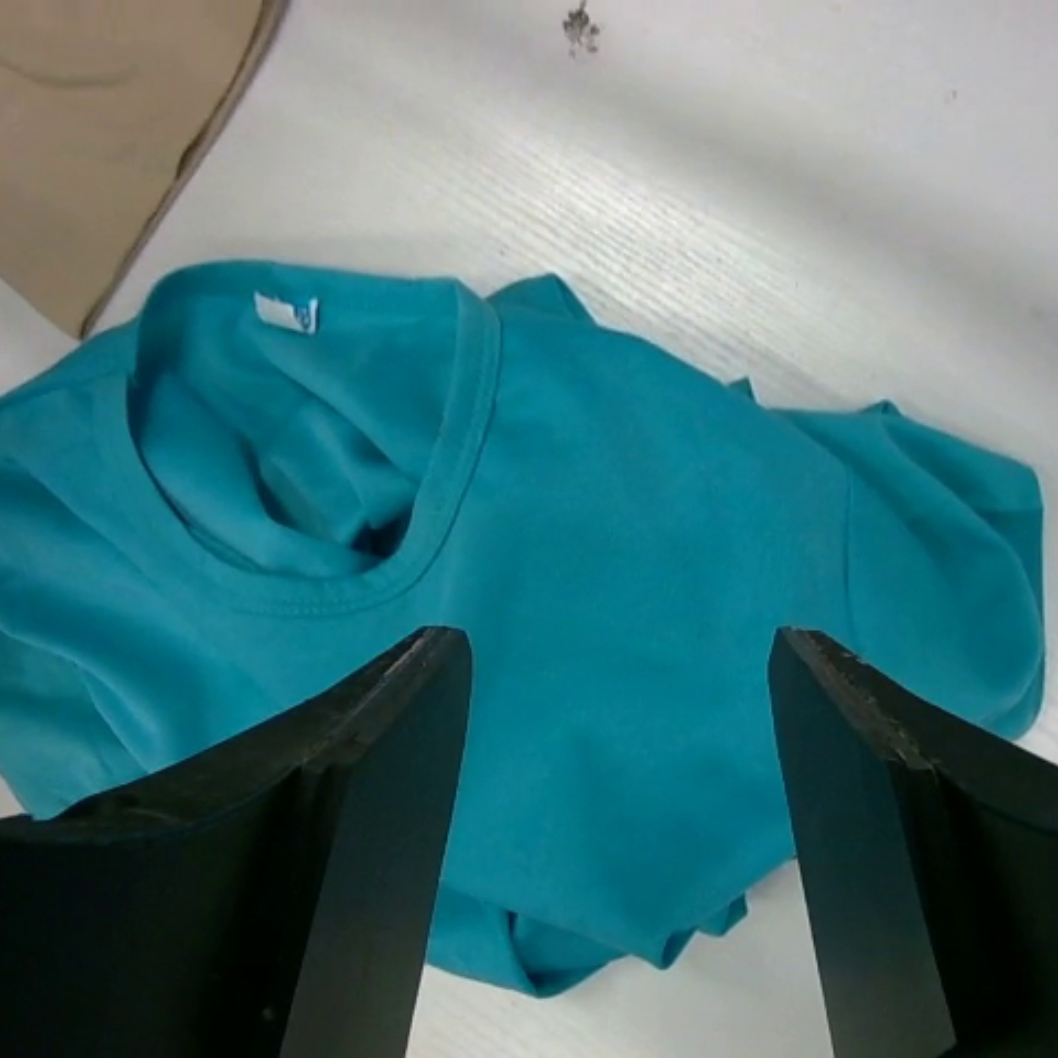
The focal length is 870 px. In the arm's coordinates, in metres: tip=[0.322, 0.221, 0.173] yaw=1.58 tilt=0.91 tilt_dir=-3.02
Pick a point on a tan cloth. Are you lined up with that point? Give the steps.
Tan cloth: at (73, 111)
Where the gripper would land if it went straight down: (678, 610)
Error right in the image ≈ -0.256 m
Error up in the image ≈ 0.206 m
Image right, in the arm's axes = (cos(yaw), sin(yaw)) = (cos(1.58), sin(1.58)) = (-0.009, 1.000)
Image up, in the arm's axes = (-sin(yaw), cos(yaw)) = (-1.000, -0.009)
Move = error right * image right + error up * image up = -0.256 * (-0.009, 1.000) + 0.206 * (-1.000, -0.009) = (-0.204, -0.258) m
Goal = tip + move = (0.322, 0.221) + (-0.204, -0.258) = (0.118, -0.037) m
Distance to move = sqrt((-0.204)^2 + (-0.258)^2) = 0.329 m
Lined up (within 0.02 m)? 0.329 >= 0.02, so no
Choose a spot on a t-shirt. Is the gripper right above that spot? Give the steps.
T-shirt: at (294, 468)
Where the gripper would land if it went straight down: (678, 610)
Error right in the image ≈ -0.141 m
Error up in the image ≈ 0.050 m
Image right, in the arm's axes = (cos(yaw), sin(yaw)) = (cos(1.58), sin(1.58)) = (-0.009, 1.000)
Image up, in the arm's axes = (-sin(yaw), cos(yaw)) = (-1.000, -0.009)
Move = error right * image right + error up * image up = -0.141 * (-0.009, 1.000) + 0.050 * (-1.000, -0.009) = (-0.049, -0.141) m
Goal = tip + move = (0.322, 0.221) + (-0.049, -0.141) = (0.273, 0.080) m
Distance to move = sqrt((-0.049)^2 + (-0.141)^2) = 0.149 m
Lined up (within 0.02 m)? 0.149 >= 0.02, so no
